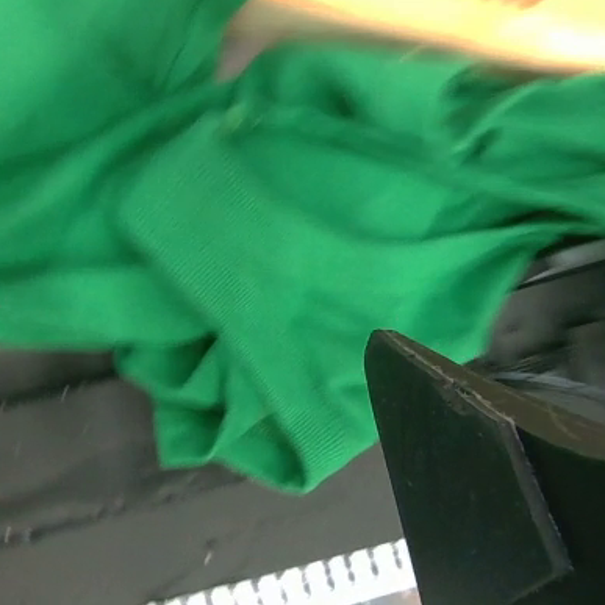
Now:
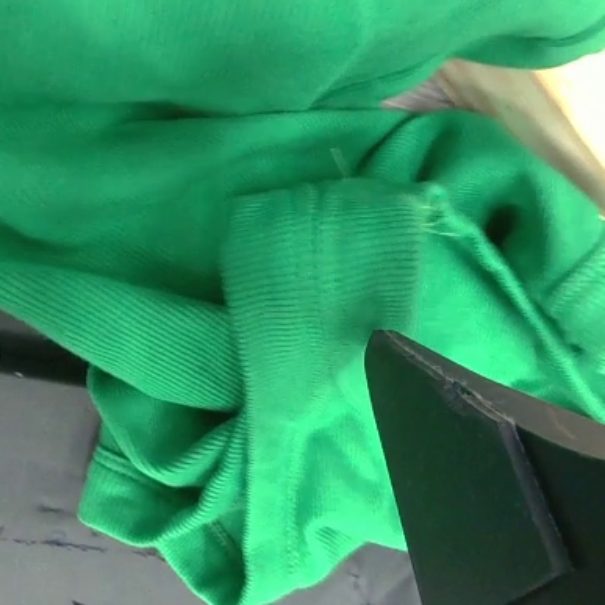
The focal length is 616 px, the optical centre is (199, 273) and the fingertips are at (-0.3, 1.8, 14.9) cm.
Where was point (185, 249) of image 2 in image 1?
[110, 230]
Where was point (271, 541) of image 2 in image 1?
[306, 414]
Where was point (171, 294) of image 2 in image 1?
[120, 265]
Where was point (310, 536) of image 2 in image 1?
[338, 397]
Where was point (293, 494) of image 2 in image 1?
[305, 374]
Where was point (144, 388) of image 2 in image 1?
[139, 338]
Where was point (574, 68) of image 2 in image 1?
out of view
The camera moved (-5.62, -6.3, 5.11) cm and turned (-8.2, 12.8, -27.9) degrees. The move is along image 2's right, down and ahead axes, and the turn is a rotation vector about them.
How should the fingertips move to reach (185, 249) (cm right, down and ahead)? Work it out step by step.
In image 1: (110, 230)
Lens distortion: small
Without the rotation = (110, 230) rotated by (8.2, -12.8, 27.9) degrees = (20, 63)
Parallax in y = 63 - 249 = -186 px
Pixels from centre = 63 - 273 = -210 px
Depth = (focal length × move down - pixels from centre × move ahead) / parallax = (616 × (-6.3) - (-210) × 5.11) / (-186) = (-3880.8 - (-1073.1)) / (-186) = -2807.7 / (-186) = 15.1 cm
Right of the camera = (x - centre x) × depth / focal length = (185 - 199) × 15.1 / 616 = -0.3 cm
Down from the camera = (y - centre y) × depth / focal length = (249 - 273) × 15.1 / 616 = -0.6 cm
From the fingertips = (right, down, depth) - fingertips = (-0.3, -0.6, 15.1) - (-0.3, 1.8, 14.9) = (0.0, -2.4, 0.2) cm
Between the fingers? no
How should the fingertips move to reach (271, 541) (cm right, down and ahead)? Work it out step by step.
In image 1: (306, 414)
Lens distortion: small
Without the rotation = (306, 414) rotated by (8.2, -12.8, 27.9) degrees = (116, 326)
Parallax in y = 326 - 541 = -215 px
Pixels from centre = 326 - 273 = 53 px
Depth = (focal length × move down - pixels from centre × move ahead) / parallax = (616 × (-6.3) - 53 × 5.11) / (-215) = (-3880.8 - 270.83) / (-215) = -4151.63 / (-215) = 19.3 cm
Right of the camera = (x - centre x) × depth / focal length = (271 - 199) × 19.3 / 616 = 2.3 cm
Down from the camera = (y - centre y) × depth / focal length = (541 - 273) × 19.3 / 616 = 8.4 cm
From the fingertips = (right, down, depth) - fingertips = (2.3, 8.4, 19.3) - (-0.3, 1.8, 14.9) = (2.6, 6.6, 4.4) cm
Between the fingers? no
